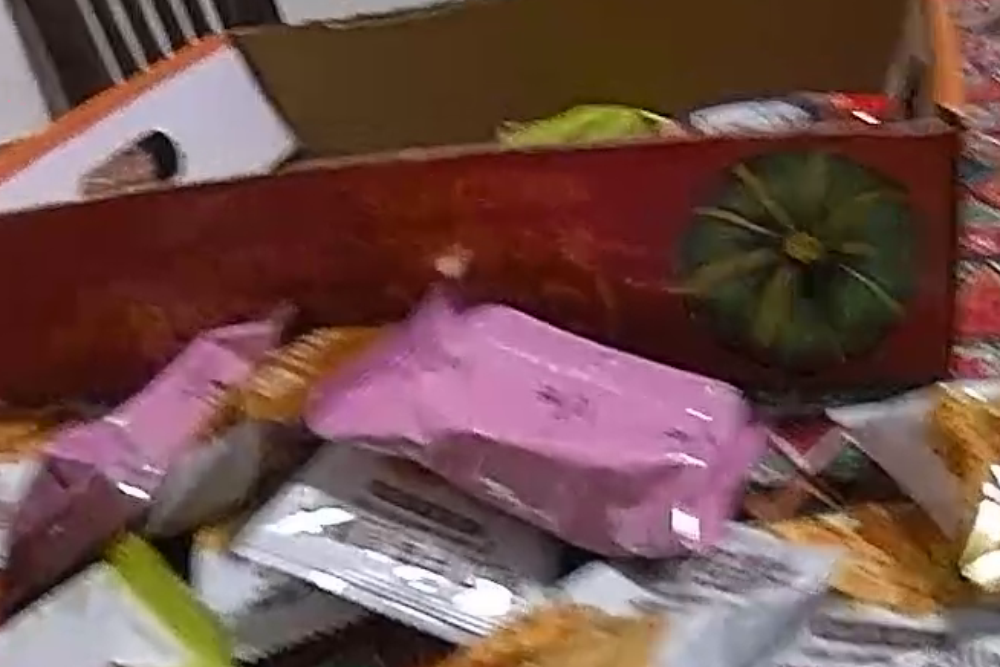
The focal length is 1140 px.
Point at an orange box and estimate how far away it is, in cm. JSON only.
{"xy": [444, 260], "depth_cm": 28.5}
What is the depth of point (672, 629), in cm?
18.0
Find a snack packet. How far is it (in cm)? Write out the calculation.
Location: (537, 508)
Edge pixels: (368, 352), (738, 500)
Apparent span = sqrt((738 - 368)**2 + (500 - 352)**2) = 399 px
Real span ~ 8.6 cm
Depth = focal length * real span / apparent span = 1140 * 8.6 / 399 = 24.6 cm
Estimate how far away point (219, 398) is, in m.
0.277
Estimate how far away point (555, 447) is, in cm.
22.2
